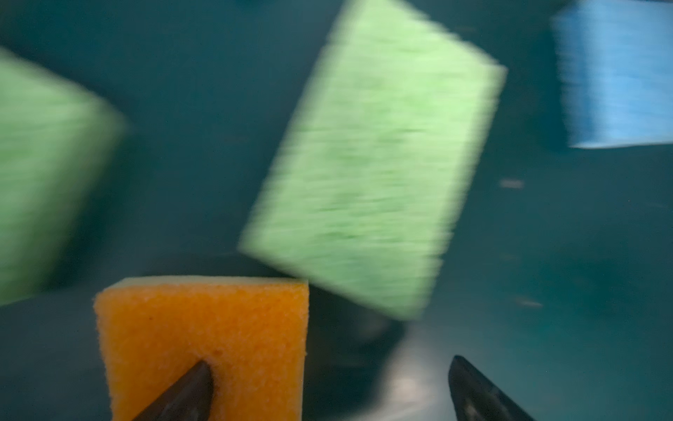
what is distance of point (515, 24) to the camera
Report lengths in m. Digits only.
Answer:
0.131
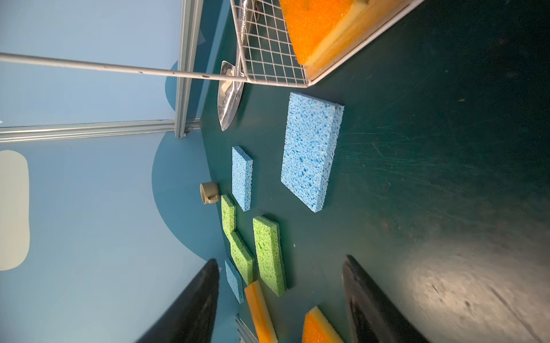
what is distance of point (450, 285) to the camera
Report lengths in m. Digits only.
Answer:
0.138
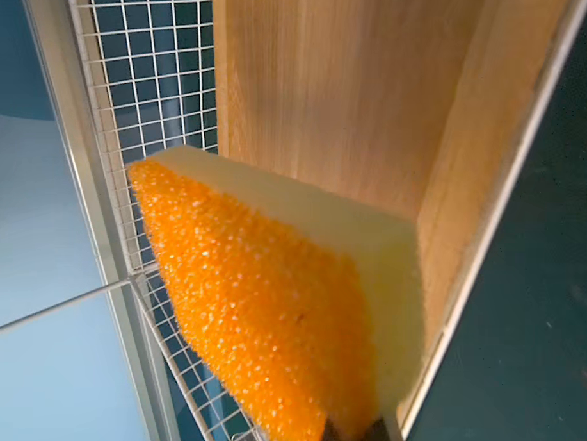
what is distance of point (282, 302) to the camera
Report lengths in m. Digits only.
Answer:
0.095
